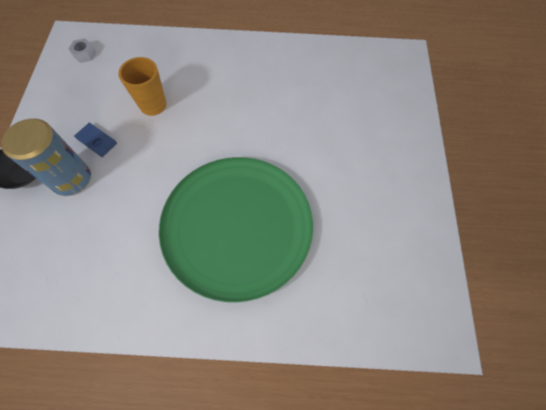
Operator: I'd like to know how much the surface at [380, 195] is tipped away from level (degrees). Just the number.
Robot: 0
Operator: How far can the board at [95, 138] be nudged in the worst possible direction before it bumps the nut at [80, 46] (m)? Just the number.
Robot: 0.156
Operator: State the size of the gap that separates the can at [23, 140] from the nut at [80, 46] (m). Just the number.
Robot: 0.225
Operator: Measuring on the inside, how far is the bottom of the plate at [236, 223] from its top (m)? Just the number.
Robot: 0.014
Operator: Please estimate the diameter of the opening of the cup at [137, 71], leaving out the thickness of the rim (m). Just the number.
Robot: 0.054
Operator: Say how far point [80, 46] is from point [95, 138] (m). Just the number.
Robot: 0.225
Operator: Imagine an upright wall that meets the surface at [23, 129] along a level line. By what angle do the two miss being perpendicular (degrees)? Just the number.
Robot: 0
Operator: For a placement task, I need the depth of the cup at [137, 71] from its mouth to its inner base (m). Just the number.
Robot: 0.078
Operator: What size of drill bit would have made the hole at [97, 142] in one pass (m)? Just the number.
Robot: 0.018
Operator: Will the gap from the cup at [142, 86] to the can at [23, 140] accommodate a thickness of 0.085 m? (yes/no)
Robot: yes
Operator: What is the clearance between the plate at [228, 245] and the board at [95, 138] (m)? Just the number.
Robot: 0.146
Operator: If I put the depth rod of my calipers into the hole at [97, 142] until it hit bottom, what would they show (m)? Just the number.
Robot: 0.006
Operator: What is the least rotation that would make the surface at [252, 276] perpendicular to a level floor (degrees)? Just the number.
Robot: 89
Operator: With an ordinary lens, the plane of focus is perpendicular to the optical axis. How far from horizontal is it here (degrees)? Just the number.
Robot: 24
